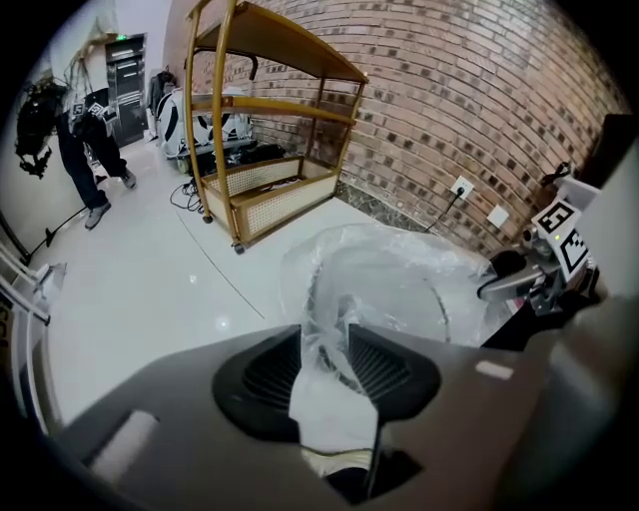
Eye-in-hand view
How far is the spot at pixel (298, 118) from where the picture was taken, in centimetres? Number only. 76.8
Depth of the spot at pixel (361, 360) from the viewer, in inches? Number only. 3.2
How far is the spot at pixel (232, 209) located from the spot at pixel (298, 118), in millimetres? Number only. 837
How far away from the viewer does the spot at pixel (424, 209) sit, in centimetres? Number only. 70.2
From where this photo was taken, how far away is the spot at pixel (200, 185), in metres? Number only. 0.428
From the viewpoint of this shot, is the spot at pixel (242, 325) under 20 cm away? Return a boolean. false
